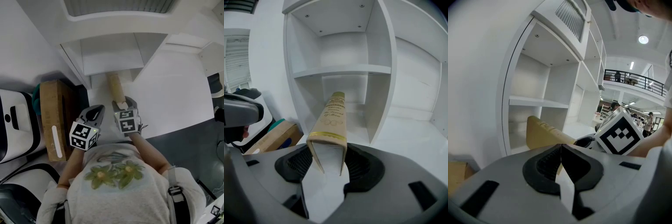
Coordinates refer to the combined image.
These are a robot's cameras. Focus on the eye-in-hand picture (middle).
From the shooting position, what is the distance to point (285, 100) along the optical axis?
51.8 centimetres

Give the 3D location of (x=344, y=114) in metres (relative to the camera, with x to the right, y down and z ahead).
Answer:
(0.014, 0.005, 0.110)

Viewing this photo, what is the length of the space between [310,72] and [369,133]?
0.29m

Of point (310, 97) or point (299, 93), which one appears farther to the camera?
point (310, 97)

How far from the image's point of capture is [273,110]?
0.65 m

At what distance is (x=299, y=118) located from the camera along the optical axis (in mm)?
238

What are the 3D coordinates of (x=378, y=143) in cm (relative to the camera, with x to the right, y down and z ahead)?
(17.4, 12.6, 22.9)

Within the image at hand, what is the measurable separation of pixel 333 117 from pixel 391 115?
0.46 metres

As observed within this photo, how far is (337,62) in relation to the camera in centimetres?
31.1

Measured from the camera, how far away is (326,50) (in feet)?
0.93

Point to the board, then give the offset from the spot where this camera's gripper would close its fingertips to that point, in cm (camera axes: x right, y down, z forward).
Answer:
[339, 70], offset (2.5, -14.5, 2.9)

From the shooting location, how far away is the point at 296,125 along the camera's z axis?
0.51 metres

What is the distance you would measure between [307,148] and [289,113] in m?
0.67

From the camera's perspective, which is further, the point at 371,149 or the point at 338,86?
the point at 338,86

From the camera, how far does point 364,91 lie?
355mm

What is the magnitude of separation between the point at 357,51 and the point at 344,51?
68 millimetres

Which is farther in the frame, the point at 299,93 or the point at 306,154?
the point at 299,93

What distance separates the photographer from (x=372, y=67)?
0.12m
